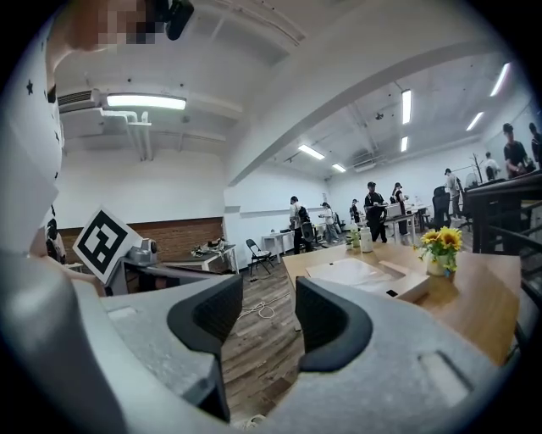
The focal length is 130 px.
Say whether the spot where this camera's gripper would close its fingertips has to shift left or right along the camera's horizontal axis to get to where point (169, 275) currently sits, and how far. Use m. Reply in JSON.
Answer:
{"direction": "left", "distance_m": 0.099}

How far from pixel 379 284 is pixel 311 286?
1.744 ft

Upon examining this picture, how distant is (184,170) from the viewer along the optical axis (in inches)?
106.26

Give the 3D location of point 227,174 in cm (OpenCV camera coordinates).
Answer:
(-100.5, -98.5, 299.9)

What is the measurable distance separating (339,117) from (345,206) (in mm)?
3694

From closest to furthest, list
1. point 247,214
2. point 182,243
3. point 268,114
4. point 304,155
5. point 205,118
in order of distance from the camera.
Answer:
point 268,114 → point 205,118 → point 182,243 → point 247,214 → point 304,155

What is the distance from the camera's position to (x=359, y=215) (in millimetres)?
4438

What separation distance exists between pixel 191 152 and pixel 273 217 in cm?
298.3

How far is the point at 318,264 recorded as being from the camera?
75.0cm

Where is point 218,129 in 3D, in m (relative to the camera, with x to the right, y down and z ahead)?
(-1.147, -1.978, 2.556)

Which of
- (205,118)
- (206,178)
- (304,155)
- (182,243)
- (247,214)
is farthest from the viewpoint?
(304,155)

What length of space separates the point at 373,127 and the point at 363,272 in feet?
15.245

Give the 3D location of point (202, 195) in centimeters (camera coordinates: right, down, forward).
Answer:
(-158.4, -45.4, 289.0)

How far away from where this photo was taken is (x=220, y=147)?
308.8cm

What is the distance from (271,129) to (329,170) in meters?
4.736

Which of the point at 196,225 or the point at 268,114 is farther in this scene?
the point at 196,225

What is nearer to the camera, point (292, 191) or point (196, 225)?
point (196, 225)

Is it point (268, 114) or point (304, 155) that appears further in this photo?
point (304, 155)

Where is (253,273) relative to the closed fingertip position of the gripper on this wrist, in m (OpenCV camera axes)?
(-0.318, 1.275, 2.595)

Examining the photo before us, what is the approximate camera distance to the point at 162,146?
2369 mm

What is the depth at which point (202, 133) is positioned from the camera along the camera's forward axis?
249.6 cm

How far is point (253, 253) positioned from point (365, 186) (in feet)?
16.612

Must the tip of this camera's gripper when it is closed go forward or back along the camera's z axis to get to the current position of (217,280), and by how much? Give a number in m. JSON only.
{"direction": "back", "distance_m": 0.026}

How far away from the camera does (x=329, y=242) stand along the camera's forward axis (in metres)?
4.252

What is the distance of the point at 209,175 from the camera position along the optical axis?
9.996 ft

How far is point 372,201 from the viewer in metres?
2.554

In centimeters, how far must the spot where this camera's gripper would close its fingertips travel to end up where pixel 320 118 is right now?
175.6
